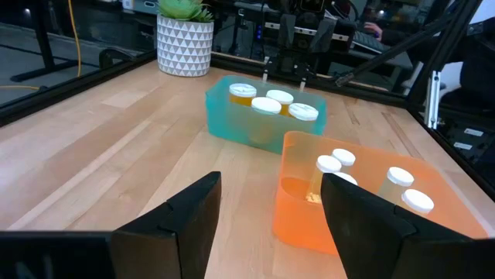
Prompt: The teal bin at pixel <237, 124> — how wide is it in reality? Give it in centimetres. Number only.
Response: 17.5

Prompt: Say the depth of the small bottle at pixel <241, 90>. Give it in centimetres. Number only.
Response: 40.8

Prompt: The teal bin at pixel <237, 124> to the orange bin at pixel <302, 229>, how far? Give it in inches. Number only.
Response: 7.6

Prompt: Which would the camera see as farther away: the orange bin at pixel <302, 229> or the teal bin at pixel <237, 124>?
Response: teal bin

